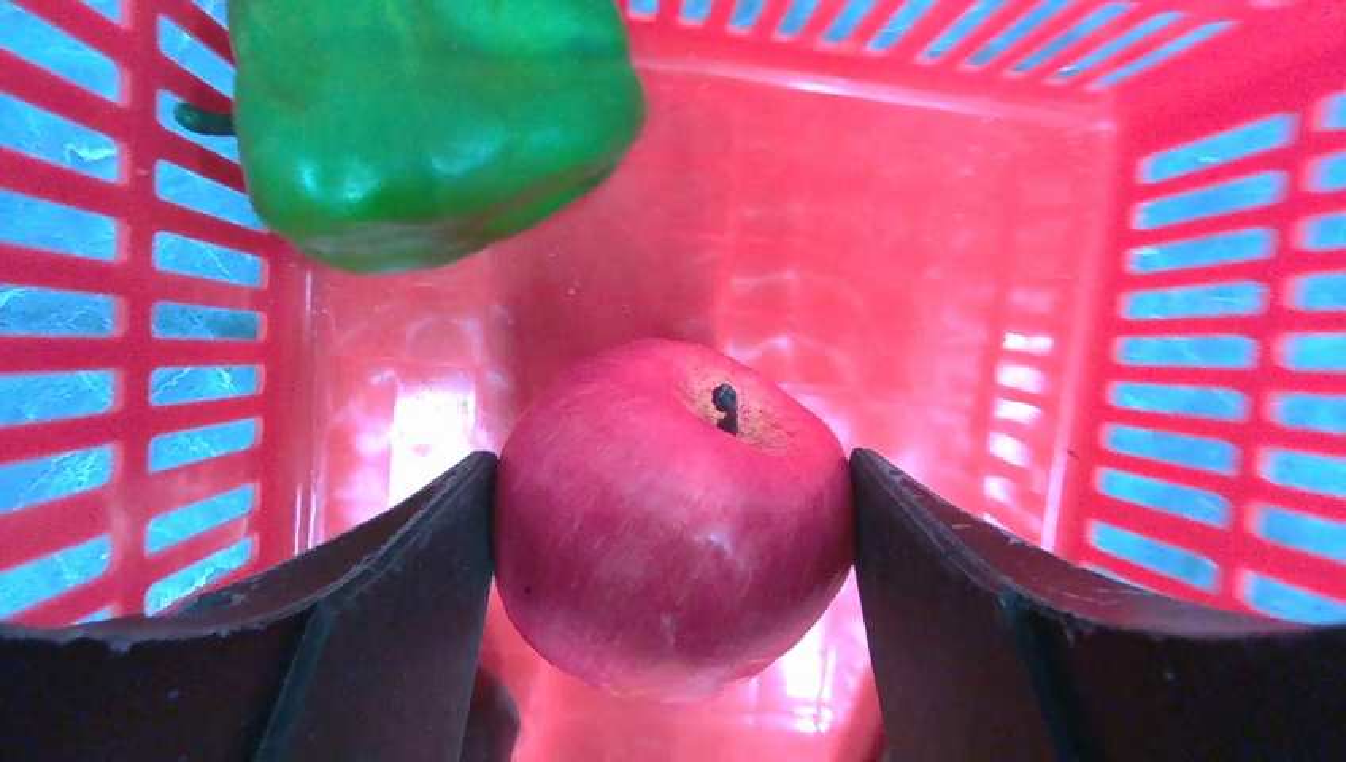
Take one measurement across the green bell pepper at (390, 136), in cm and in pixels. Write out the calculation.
Actual span ≈ 8.4 cm
Opposite edges: (237, 136), (635, 136)
Apparent span = 635 − 237 = 398 px
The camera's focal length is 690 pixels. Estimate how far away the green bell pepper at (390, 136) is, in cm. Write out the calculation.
Distance from the camera = focal length × actual span ÷ apparent span = 690 × 8.4 ÷ 398 = 14.6 cm
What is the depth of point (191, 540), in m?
0.161
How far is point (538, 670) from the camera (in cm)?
21.6
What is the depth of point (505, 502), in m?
0.124
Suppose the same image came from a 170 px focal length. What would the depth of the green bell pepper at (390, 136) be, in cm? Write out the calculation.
Distance from the camera = focal length × actual span ÷ apparent span = 170 × 8.4 ÷ 398 = 3.6 cm
